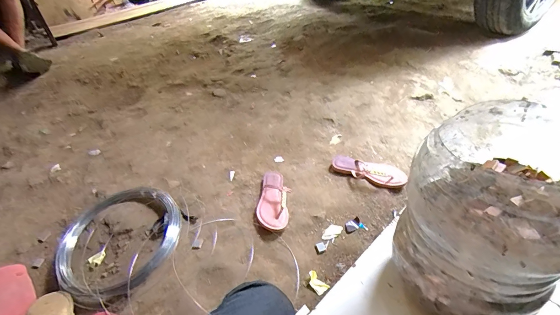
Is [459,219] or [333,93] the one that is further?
[333,93]

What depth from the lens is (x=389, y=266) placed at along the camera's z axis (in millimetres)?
617

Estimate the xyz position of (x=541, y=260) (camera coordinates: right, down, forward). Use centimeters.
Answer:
(30.5, 12.0, 36.1)

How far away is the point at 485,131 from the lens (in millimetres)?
527

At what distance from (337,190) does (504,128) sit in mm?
477

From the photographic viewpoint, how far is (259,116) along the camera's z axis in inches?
46.72

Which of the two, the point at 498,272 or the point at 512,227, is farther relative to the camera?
the point at 498,272

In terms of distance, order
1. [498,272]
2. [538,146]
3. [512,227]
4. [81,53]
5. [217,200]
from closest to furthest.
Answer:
[512,227] → [498,272] → [538,146] → [217,200] → [81,53]

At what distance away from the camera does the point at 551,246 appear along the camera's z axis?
1.142 ft

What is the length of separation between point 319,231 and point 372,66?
0.883 meters

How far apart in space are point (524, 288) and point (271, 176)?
667mm

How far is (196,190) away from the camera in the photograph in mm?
948

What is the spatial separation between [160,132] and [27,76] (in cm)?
118.1

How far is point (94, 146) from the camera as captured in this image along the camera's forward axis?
47.87 inches

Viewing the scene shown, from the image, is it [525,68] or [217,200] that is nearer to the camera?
[217,200]

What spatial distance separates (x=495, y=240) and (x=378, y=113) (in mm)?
843

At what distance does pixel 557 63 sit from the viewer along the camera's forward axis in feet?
4.172

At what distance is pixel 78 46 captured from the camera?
5.948 ft

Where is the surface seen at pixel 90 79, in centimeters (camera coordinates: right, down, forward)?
(-100.6, -41.2, 164.6)

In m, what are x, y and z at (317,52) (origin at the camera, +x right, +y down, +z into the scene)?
(0.173, -0.486, 1.433)

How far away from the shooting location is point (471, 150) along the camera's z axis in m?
0.558

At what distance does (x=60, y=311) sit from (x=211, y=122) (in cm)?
76.6

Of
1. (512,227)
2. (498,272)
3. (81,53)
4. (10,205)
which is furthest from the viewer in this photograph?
(81,53)
